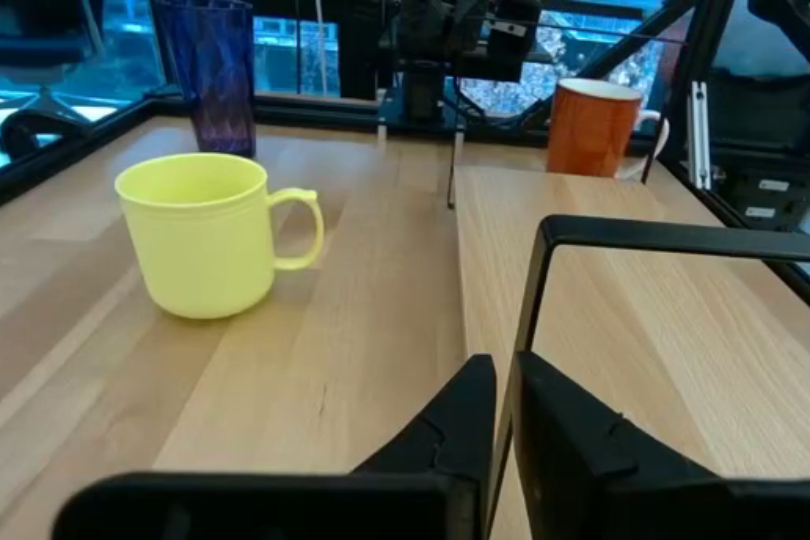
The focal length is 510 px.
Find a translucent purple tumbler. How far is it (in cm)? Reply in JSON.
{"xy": [204, 24], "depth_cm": 50.7}
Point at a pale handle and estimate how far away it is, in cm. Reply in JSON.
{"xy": [288, 264], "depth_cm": 39.1}
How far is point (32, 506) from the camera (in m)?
0.228
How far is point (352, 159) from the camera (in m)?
0.629
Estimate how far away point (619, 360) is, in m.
0.296
